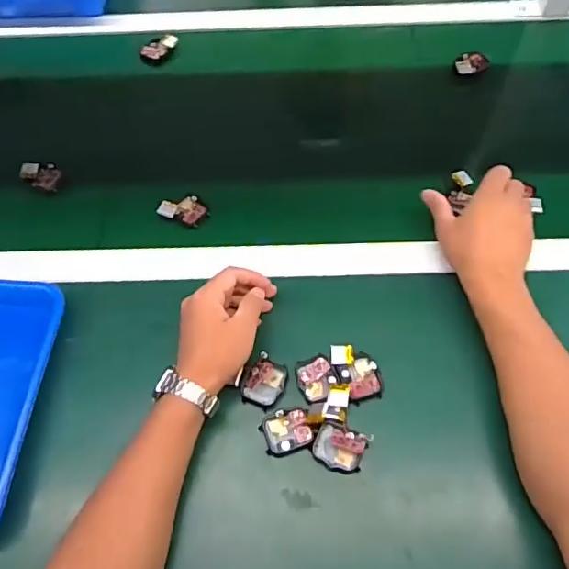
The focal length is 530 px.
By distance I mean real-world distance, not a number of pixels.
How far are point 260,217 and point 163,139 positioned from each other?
9.09 inches

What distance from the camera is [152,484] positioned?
42.5cm

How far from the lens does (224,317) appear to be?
0.476 meters

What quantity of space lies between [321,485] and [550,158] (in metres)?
0.742

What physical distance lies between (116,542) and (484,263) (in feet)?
1.297

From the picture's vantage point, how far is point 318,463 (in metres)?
0.471

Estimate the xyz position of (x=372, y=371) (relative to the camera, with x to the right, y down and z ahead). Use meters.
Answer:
(0.084, 0.083, 0.505)

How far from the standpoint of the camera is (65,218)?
0.609m

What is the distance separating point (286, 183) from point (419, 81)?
32.7 cm

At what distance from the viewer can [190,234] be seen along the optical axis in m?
0.600

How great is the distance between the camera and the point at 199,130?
2.537 ft

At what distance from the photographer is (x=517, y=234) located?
497 mm

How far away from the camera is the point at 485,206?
520 millimetres

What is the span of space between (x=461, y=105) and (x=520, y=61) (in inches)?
5.58

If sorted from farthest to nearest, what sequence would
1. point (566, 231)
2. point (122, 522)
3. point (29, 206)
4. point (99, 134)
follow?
1. point (566, 231)
2. point (99, 134)
3. point (29, 206)
4. point (122, 522)

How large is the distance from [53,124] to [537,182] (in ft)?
2.240

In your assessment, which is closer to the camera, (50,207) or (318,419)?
(318,419)

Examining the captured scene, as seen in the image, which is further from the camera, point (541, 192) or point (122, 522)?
point (541, 192)

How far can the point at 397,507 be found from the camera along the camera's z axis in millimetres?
451

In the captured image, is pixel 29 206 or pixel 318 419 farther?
pixel 29 206

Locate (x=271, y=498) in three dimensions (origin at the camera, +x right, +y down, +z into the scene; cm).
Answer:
(-1.2, 18.9, 46.4)

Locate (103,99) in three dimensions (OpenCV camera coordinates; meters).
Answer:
(-0.234, -0.238, 0.680)

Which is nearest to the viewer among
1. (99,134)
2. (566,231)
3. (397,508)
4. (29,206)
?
(397,508)
